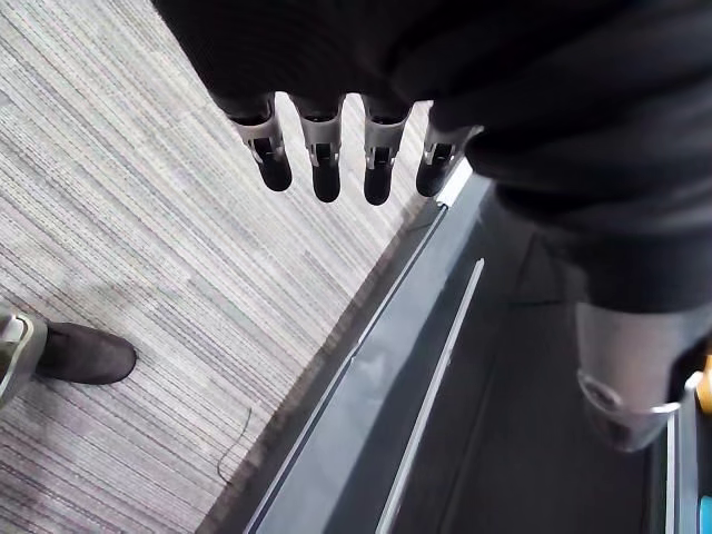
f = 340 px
The surface at 230,194 is how far from the camera? Tell me briefly.
It's roughly 23.3 inches from the lens.

How far off is the surface at 168,229 from whoever took this picture? Tell me briefly.
20.6 inches from the camera.

By what amount is the surface at 167,317 deeper than the surface at 382,77? Tell me briefly.
The surface at 167,317 sits 17.1 inches further back.

